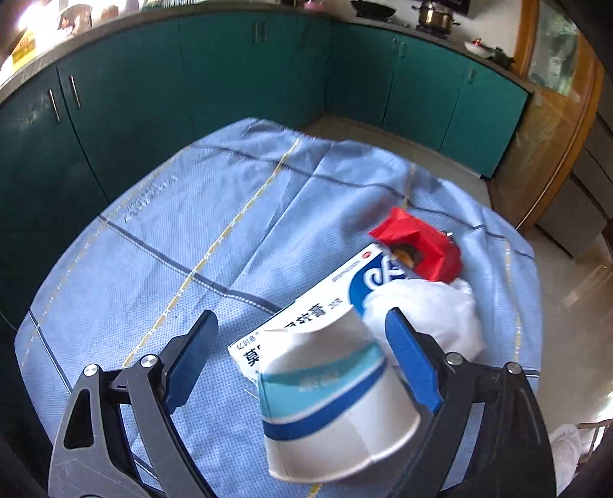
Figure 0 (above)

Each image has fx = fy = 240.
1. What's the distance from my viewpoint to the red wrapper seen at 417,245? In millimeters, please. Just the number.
180
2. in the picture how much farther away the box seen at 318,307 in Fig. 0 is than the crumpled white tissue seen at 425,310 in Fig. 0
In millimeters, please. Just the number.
30
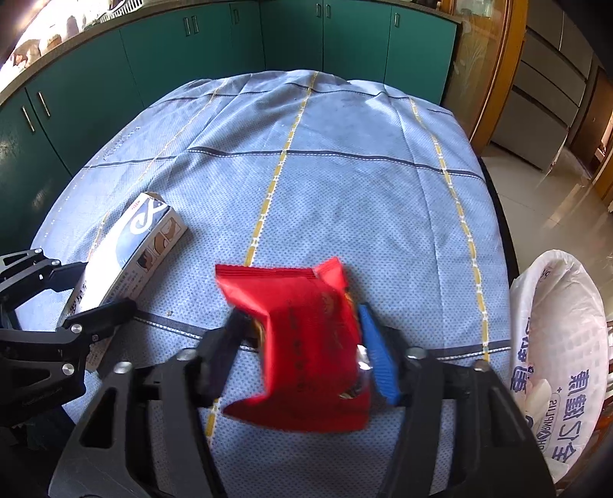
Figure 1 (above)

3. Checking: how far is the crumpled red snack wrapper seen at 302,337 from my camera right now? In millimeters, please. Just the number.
88
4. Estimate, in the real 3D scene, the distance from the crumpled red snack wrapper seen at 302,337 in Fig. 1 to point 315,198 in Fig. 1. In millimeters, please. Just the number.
109
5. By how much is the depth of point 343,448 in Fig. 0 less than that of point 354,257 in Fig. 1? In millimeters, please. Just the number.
64
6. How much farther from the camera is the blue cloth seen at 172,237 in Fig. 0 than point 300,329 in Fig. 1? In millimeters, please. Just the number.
116
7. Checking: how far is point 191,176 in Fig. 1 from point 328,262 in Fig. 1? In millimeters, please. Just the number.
152
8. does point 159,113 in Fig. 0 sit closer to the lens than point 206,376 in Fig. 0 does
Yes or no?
No
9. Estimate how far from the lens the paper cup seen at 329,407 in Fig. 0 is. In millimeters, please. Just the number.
88
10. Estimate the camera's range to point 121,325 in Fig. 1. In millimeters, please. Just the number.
118
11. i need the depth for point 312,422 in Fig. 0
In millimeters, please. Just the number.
85
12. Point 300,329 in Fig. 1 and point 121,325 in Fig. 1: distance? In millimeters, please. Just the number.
126
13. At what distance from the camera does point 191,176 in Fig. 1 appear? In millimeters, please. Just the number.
194
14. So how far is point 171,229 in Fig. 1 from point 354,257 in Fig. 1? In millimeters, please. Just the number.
125
